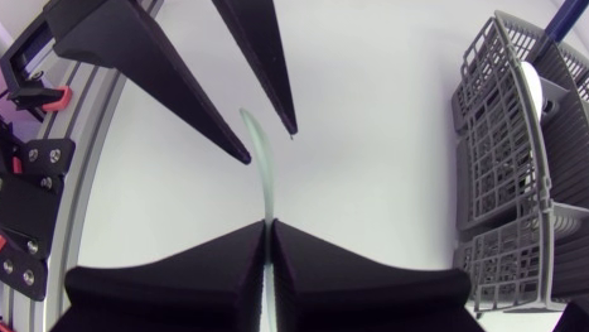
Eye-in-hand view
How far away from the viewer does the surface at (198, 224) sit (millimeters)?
225 mm.
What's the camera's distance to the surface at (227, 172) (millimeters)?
244 mm.
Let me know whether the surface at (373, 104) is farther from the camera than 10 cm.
Yep.
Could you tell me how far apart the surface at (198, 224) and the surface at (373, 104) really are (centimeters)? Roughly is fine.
20 cm.
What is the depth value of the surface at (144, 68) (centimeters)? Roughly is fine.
8 cm.
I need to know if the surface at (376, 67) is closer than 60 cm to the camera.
Yep.
